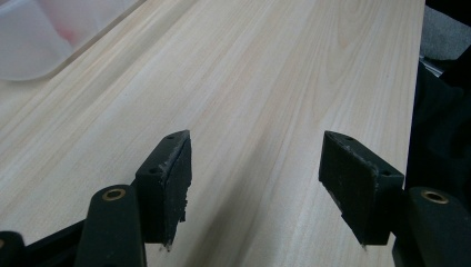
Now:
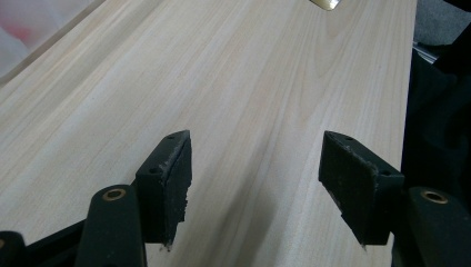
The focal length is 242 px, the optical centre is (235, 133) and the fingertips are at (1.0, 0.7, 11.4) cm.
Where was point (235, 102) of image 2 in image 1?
[253, 103]
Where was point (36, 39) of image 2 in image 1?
[79, 40]
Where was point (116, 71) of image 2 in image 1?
[146, 71]
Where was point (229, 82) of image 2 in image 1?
[248, 85]
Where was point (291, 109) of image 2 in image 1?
[305, 111]
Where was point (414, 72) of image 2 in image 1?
[421, 85]
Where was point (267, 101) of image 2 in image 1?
[282, 104]
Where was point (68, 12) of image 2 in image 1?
[106, 18]
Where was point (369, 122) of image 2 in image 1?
[377, 127]
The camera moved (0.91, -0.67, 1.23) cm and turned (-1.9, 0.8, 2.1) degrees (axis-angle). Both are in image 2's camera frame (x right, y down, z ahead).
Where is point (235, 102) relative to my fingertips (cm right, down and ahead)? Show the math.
Match in image 1: (253, 103)
Lens distortion: small
Without the rotation = (253, 103) rotated by (1.9, -0.8, -2.1) degrees = (248, 94)
Shift in x = 248 - 235 = 13 px
Pixels from centre = 248 - 235 = 13 px
Depth = (focal length * move right - pixels from centre * move ahead) / shift = (242 * 0.91 - 13 * 1.23) / 13 = (220.22 - 15.99) / 13 = 204.23 / 13 = 15.7 cm
Right of the camera = (x - centre x) * depth / focal length = (235 - 235) * 15.7 / 242 = 0.0 cm
Down from the camera = (y - centre y) * depth / focal length = (102 - 133) * 15.7 / 242 = -2.0 cm
Offset = (right, down, depth) - fingertips = (0.0, -2.0, 15.7) - (1.0, 0.7, 11.4) = (-1.0, -2.7, 4.3) cm
Between the fingers? no
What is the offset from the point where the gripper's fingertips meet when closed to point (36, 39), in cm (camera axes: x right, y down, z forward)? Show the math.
Match in image 1: (79, 40)
Lens distortion: small
Without the rotation = (79, 40) rotated by (1.9, -0.8, -2.1) degrees = (69, 36)
Shift in x = 69 - 36 = 33 px
Pixels from centre = 69 - 235 = -166 px
Depth = (focal length * move right - pixels from centre * move ahead) / shift = (242 * 0.91 - (-166) * 1.23) / 33 = (220.22 - (-204.18)) / 33 = 424.4 / 33 = 12.9 cm
Right of the camera ~ -10.8 cm
Down from the camera ~ -5.0 cm
Offset = (right, down, depth) - fingertips = (-10.8, -5.0, 12.9) - (1.0, 0.7, 11.4) = (-11.8, -5.7, 1.5) cm
Between the fingers? no
